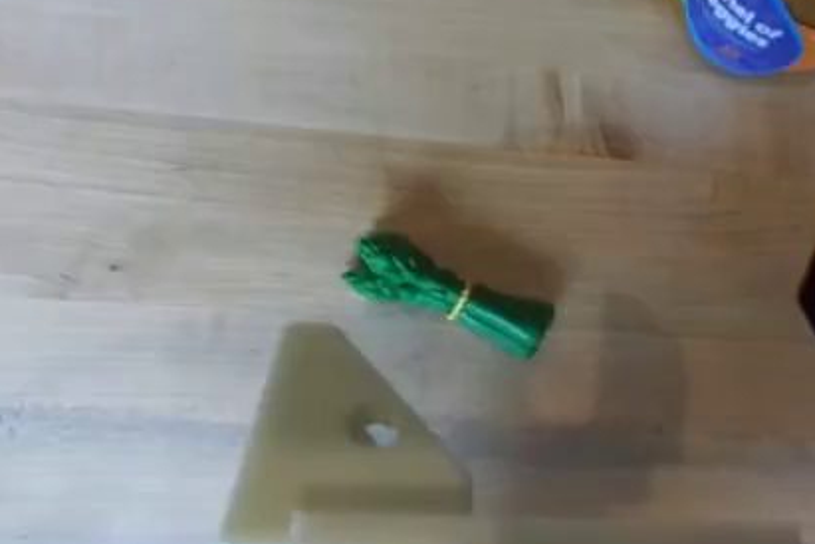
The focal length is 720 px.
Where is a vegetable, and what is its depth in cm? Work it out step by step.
Location: (441, 296)
Opposite edges: (356, 254), (543, 336)
Apparent size = √((543 − 356)² + (336 − 254)²) = 204 px
True size ≈ 9.4 cm
Depth = focal length × true size / apparent size = 720 × 9.4 / 204 = 33.2 cm
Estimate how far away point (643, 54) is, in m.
0.40
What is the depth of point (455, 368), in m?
0.35
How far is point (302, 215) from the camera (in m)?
0.35
